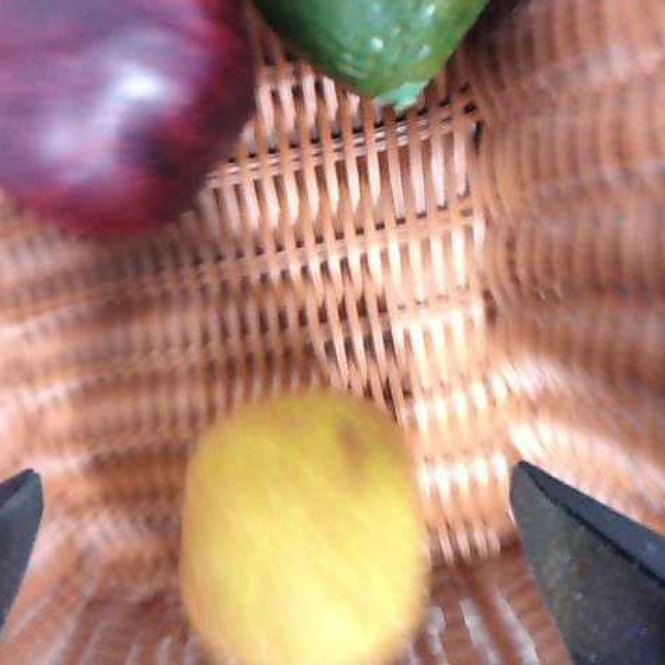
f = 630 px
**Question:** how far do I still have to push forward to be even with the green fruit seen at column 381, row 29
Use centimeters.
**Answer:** about 1.8 cm

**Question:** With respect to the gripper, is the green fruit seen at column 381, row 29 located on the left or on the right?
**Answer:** right

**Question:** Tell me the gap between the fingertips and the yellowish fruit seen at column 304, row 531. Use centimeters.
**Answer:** about 1.5 cm

